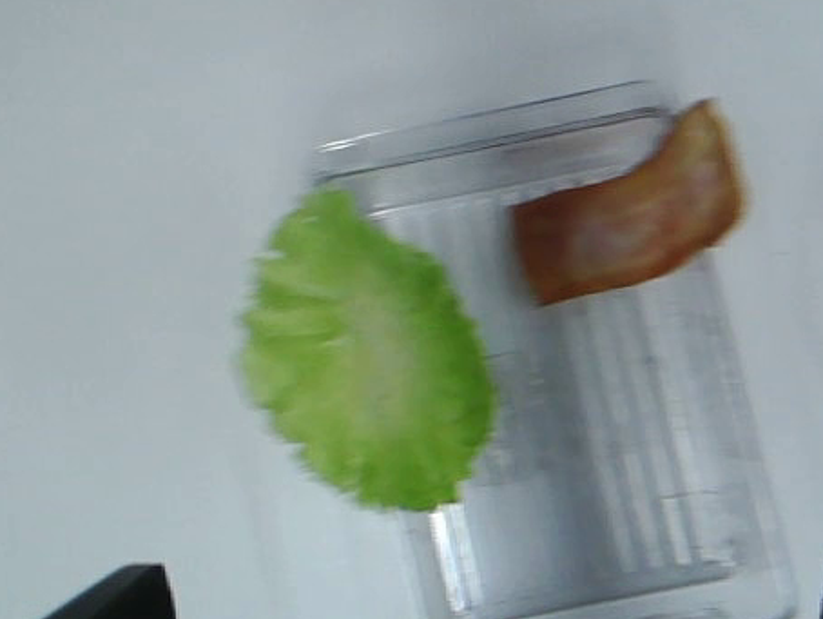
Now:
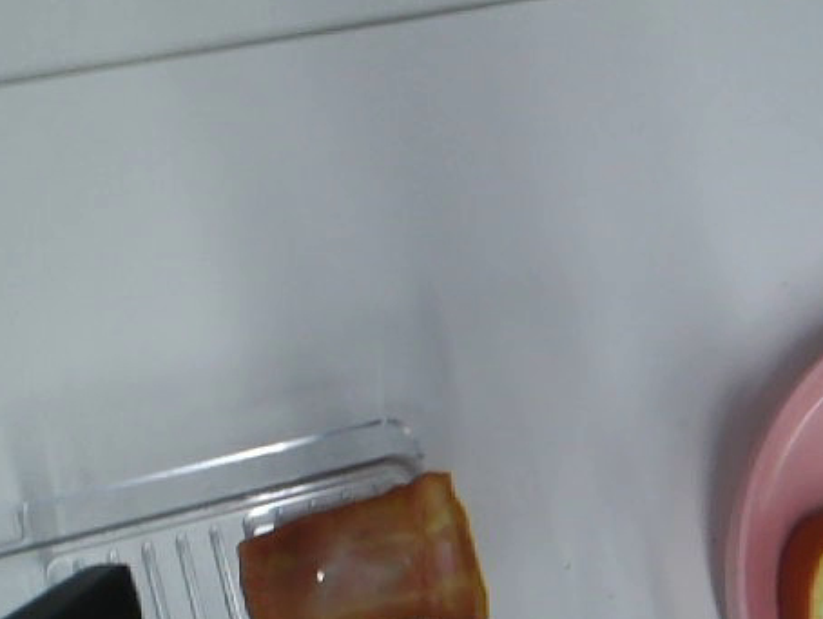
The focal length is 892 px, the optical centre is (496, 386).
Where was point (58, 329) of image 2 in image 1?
[367, 31]
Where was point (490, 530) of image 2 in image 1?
hidden
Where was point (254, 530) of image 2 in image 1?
[519, 206]
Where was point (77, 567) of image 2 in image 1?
[379, 226]
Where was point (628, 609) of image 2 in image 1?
out of view
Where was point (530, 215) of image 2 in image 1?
out of view
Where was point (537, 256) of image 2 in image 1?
out of view
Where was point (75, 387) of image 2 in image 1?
[379, 80]
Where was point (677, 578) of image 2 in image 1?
out of view
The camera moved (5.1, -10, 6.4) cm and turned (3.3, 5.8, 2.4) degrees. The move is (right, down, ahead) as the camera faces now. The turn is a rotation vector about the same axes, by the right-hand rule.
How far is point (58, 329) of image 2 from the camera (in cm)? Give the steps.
Match in image 1: (367, 31)
Lens distortion: small
With the camera's turn undone = (367, 31) rotated by (-3.3, -5.8, -2.4) degrees = (263, 90)
Shift in y = 90 - 329 = -239 px
Pixels from centre = 90 - 386 = -296 px
Depth = (focal length * move down - pixels from centre * move ahead) / shift = (892 * (-10) - (-296) * 6.4) / (-239) = (-8920 - (-1894.4)) / (-239) = -7025.6 / (-239) = 29.4 cm
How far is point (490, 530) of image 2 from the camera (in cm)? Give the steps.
Match in image 1: hidden, so can't triangulate
Depth by eye ≈ 31.2 cm
